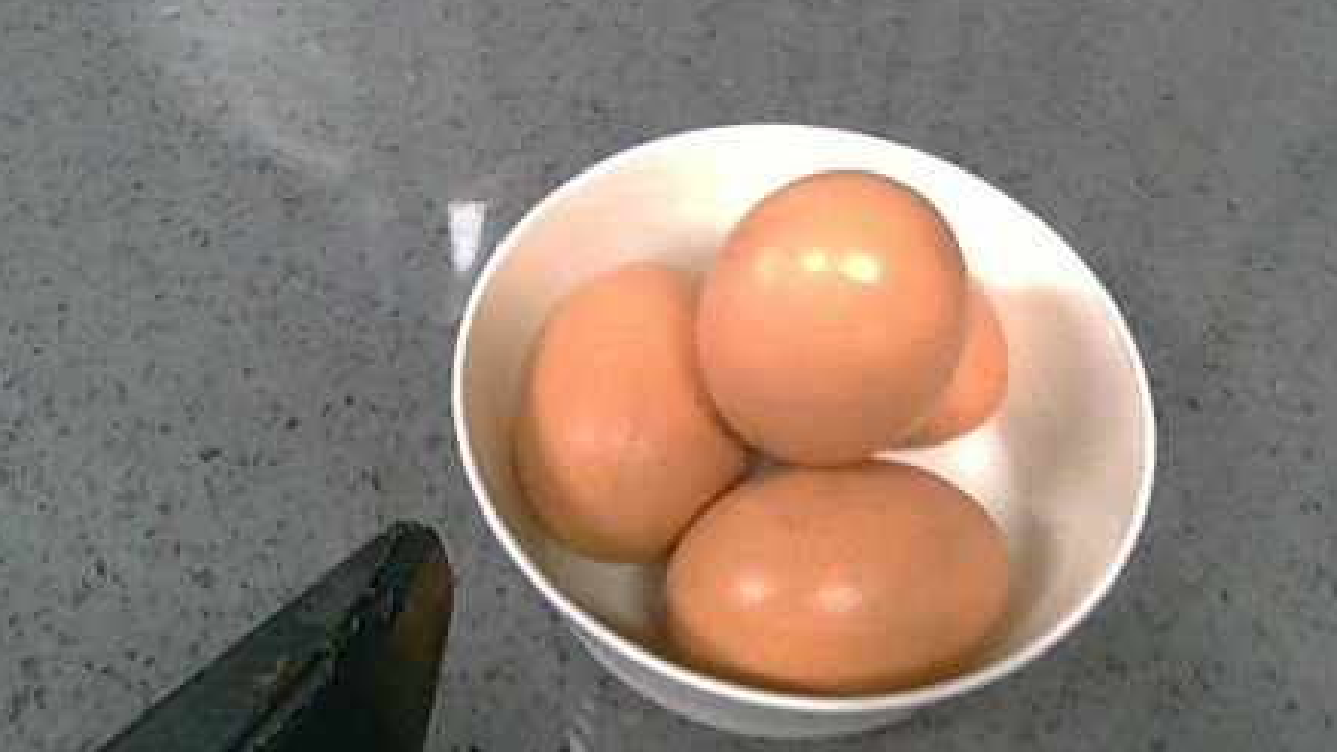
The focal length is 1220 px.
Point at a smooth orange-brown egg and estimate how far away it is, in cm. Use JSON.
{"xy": [836, 284], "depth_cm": 17.6}
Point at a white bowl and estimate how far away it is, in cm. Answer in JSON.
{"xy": [1061, 467], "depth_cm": 22.9}
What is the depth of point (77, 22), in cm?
30.5
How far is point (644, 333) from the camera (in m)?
0.211
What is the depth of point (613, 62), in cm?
32.4
